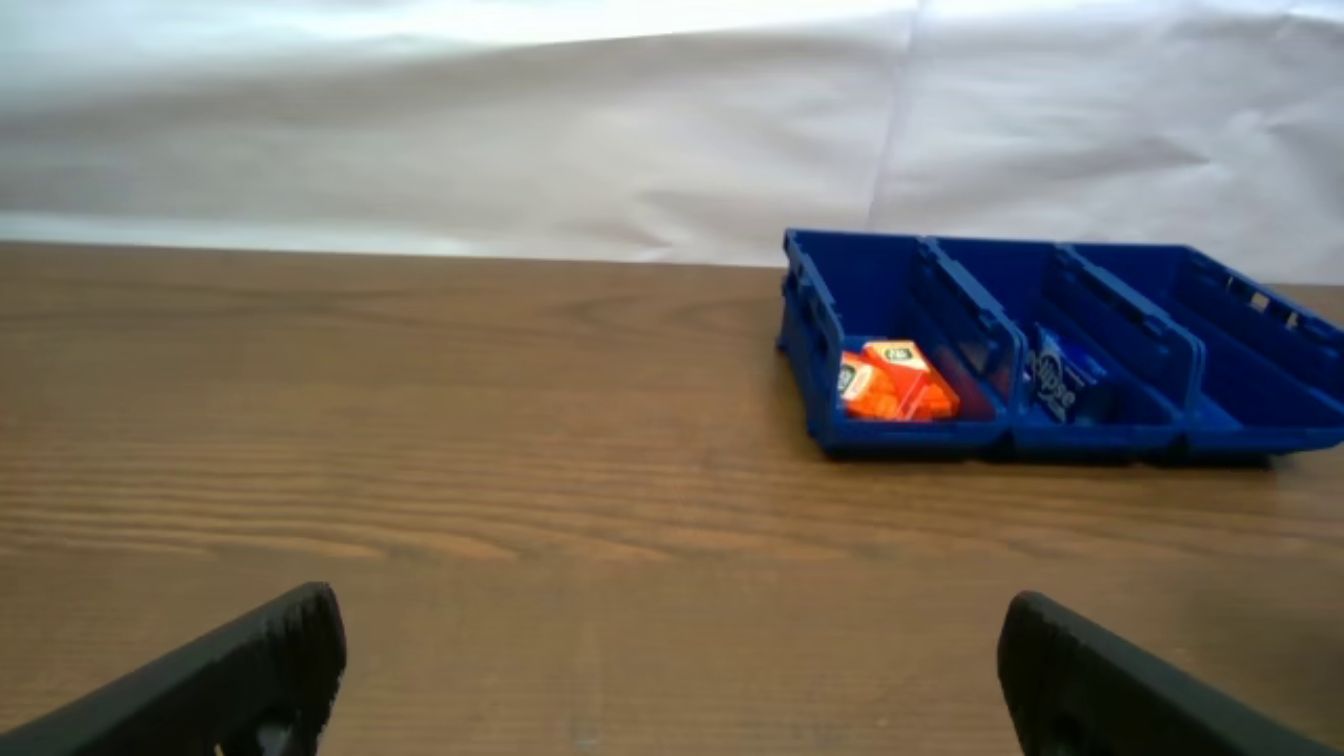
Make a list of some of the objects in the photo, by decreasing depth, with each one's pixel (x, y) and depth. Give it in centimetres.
- blue plastic bin: [841, 290], 48.6 cm
- dark blue packet: [1065, 381], 40.6 cm
- blue plastic bin: [1273, 376], 40.2 cm
- orange snack packet: [901, 362], 39.8 cm
- orange snack packet: [864, 389], 38.6 cm
- blue plastic bin: [1151, 362], 38.3 cm

